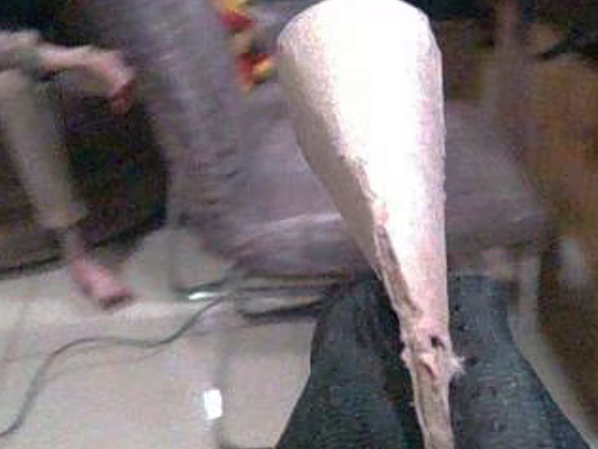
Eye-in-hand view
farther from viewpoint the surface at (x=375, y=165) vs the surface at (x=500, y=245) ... The surface at (x=500, y=245).
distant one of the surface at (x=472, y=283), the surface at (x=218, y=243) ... The surface at (x=218, y=243).
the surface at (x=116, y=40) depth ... 88cm.
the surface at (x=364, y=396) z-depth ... 7cm.
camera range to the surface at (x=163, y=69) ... 88cm.
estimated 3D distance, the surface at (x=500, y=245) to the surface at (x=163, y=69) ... 45cm.
